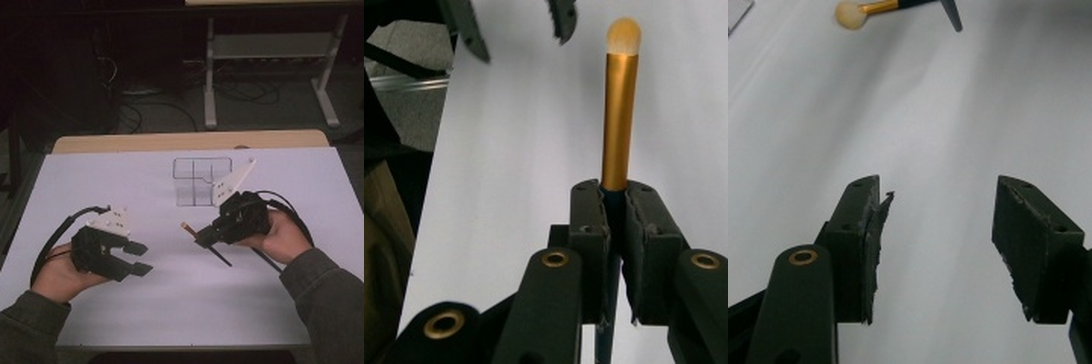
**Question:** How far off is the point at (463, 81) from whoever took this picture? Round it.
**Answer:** Around 0.32 m

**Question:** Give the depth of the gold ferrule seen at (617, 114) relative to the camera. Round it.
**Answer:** Around 0.08 m

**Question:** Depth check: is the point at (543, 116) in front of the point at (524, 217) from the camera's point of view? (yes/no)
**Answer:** No

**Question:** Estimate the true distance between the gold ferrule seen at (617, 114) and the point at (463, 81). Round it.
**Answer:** Around 0.27 m

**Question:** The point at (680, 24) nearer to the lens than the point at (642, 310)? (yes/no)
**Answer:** No

